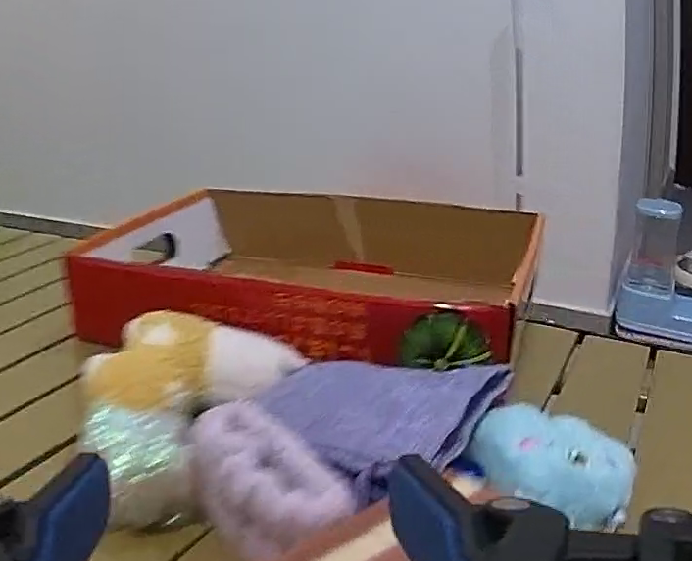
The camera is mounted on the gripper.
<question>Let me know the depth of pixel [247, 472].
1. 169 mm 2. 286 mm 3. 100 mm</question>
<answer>2</answer>
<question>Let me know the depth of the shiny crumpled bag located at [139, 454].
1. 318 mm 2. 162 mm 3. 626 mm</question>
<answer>1</answer>
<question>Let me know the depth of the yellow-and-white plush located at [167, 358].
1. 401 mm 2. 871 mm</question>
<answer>1</answer>
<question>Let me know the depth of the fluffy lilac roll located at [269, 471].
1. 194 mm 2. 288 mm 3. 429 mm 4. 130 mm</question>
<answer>2</answer>
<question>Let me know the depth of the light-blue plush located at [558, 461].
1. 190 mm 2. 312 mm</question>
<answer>2</answer>
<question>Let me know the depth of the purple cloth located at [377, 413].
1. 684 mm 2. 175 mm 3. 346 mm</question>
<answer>3</answer>
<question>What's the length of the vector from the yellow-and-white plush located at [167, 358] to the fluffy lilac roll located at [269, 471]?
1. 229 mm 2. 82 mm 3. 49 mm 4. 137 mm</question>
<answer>4</answer>
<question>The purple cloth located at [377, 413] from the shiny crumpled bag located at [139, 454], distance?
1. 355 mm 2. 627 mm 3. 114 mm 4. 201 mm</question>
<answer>3</answer>
